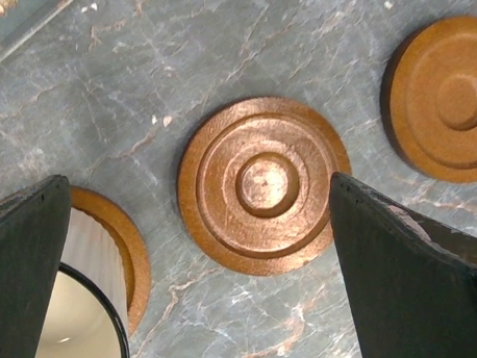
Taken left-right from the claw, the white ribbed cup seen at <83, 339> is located 0.06 m left.
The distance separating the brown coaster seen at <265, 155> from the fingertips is 0.13 m.
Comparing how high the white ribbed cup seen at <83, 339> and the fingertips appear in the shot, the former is lower.
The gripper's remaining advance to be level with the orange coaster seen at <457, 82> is 0.13 m.
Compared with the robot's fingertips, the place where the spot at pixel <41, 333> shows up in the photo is lower.
